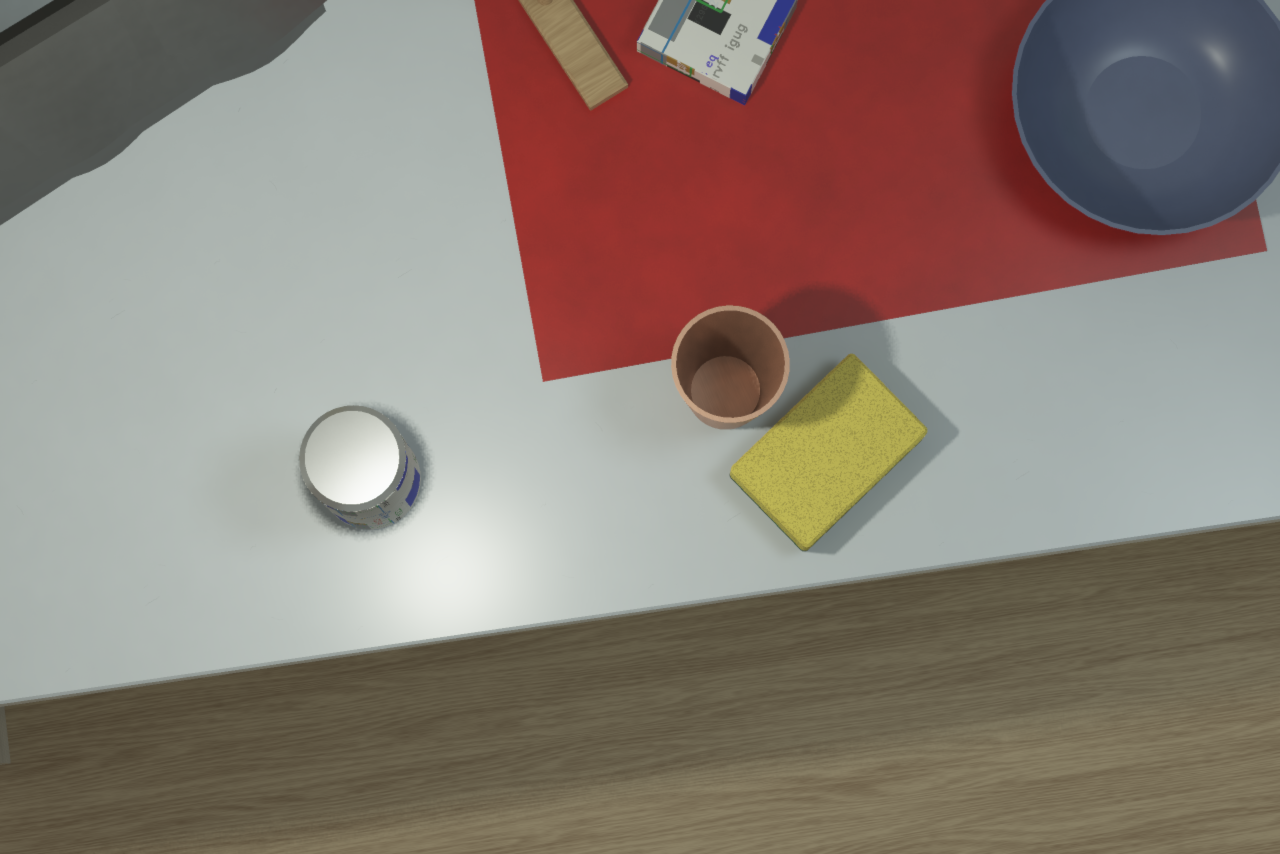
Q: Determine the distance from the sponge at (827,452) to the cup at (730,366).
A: 9 cm
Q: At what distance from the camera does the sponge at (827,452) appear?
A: 181 cm
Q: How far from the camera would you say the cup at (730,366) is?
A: 185 cm
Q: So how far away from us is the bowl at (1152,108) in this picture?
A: 187 cm
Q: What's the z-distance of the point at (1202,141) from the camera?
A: 187 cm
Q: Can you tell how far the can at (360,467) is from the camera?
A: 172 cm
